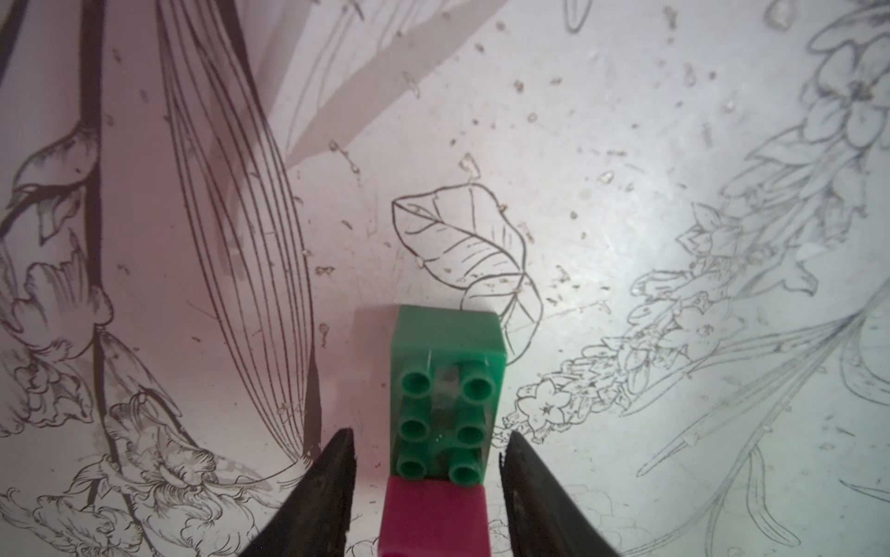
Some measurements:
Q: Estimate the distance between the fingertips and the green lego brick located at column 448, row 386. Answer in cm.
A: That's about 2.4 cm.
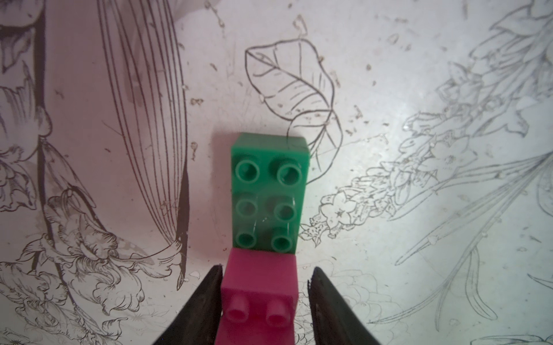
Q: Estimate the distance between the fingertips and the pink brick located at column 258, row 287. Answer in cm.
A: That's about 1.9 cm.
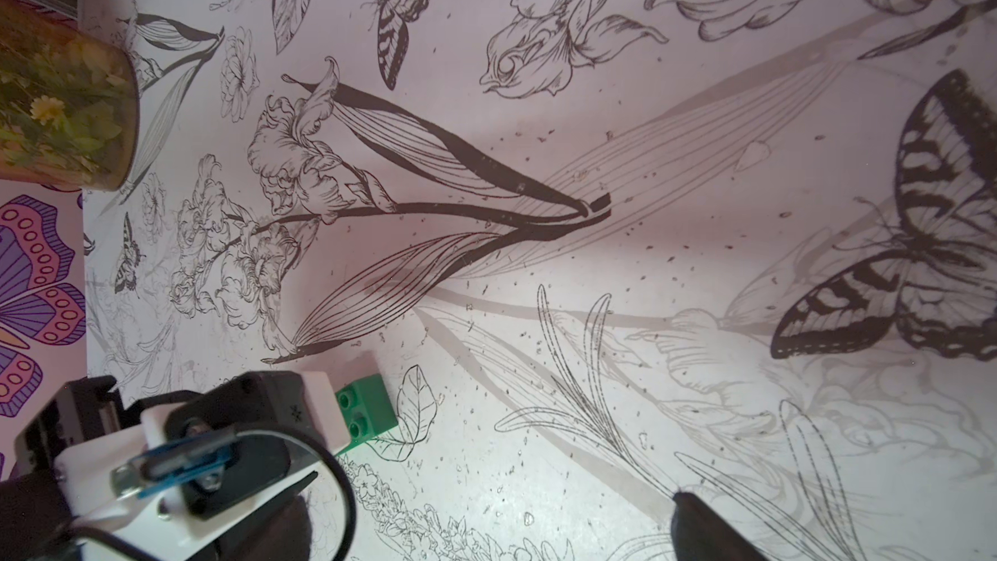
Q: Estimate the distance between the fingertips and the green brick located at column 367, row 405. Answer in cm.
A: That's about 14.0 cm.
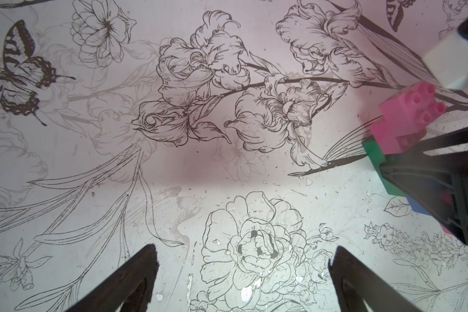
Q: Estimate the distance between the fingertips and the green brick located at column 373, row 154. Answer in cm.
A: That's about 17.6 cm.
